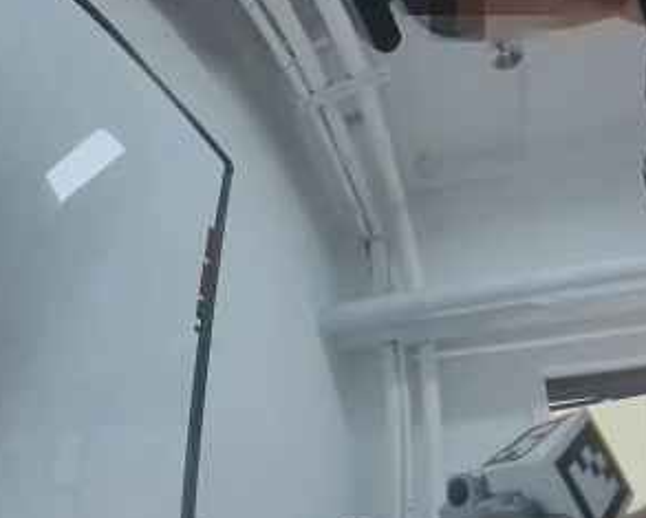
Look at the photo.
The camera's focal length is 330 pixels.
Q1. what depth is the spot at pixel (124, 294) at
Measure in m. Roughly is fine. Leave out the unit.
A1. 0.30

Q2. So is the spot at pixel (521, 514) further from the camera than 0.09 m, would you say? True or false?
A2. True.

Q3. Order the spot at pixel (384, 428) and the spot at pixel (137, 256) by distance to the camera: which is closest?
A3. spot at pixel (137, 256)

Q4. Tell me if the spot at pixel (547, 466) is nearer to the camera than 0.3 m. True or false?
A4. True.

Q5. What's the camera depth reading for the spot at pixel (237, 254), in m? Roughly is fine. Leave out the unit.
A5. 1.18

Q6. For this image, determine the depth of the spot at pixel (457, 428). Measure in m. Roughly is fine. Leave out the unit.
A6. 1.65

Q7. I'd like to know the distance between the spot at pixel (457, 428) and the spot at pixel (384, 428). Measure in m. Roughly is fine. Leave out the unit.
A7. 0.42

